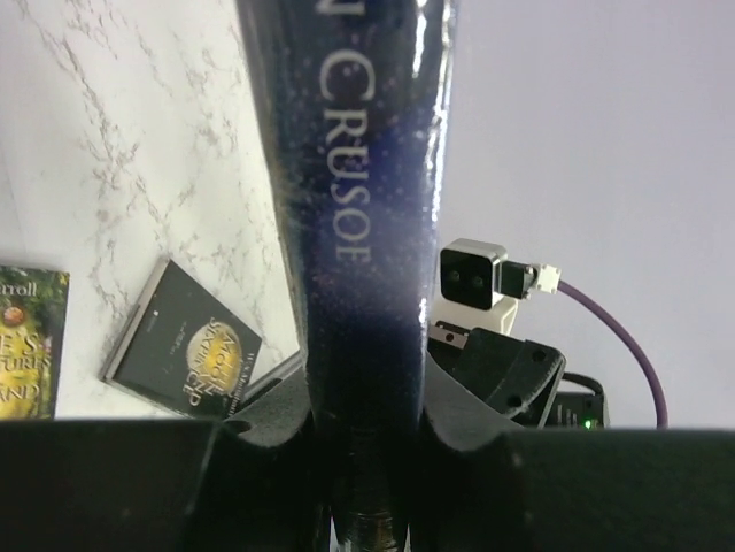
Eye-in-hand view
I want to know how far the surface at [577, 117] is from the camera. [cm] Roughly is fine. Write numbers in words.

seventy-one centimetres

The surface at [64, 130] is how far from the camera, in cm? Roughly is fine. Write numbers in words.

forty-two centimetres

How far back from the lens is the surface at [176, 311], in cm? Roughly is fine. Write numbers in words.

fifty-three centimetres

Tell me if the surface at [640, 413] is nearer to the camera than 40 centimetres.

no

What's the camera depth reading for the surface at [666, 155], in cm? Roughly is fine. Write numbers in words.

sixty-eight centimetres

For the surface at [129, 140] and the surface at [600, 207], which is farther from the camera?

the surface at [600, 207]

